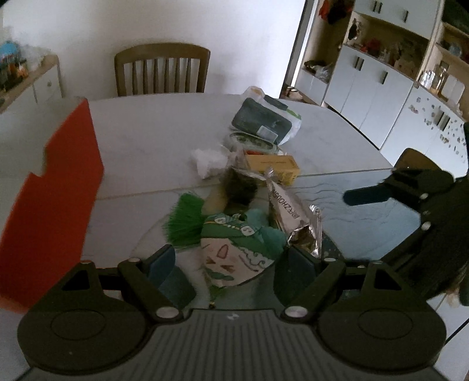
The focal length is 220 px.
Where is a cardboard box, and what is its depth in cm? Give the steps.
Pixel: (285, 167)
Edge pixels: (254, 155), (297, 175)
Span in the image = √((297 − 254)² + (175 − 155)²) = 47 px
Real span ≈ 6.2 cm
Depth = focal length × real span / span in the image = 220 × 6.2 / 47 = 29.0 cm
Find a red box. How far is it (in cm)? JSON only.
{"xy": [52, 196], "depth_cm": 13.1}
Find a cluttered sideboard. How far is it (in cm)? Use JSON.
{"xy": [386, 64], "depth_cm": 139.9}
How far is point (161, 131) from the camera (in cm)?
33.4
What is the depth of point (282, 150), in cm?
33.2
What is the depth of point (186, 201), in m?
0.24
